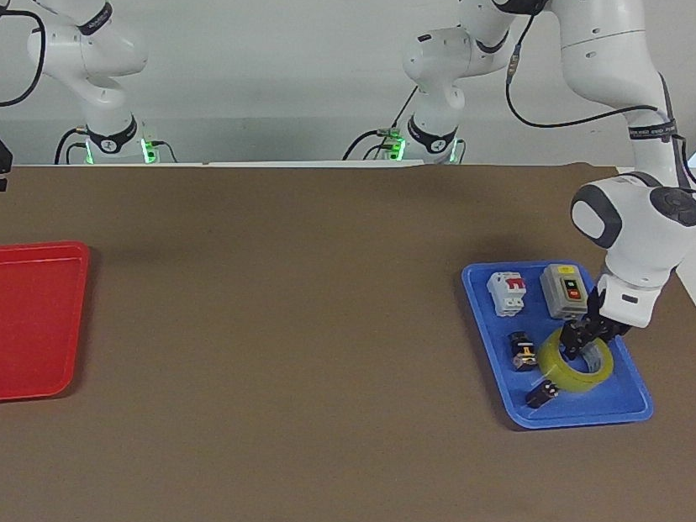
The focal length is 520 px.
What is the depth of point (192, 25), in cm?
160.4
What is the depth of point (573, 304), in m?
0.975
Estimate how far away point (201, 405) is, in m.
0.897
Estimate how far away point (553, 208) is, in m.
1.178
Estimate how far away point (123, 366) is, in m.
0.937
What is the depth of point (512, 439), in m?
0.871
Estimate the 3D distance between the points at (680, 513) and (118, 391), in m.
0.935
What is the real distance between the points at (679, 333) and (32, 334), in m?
1.239
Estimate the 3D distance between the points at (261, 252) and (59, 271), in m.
0.416
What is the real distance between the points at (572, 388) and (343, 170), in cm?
66.6
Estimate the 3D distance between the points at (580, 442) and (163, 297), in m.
0.788
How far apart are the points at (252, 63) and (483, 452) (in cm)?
137.3
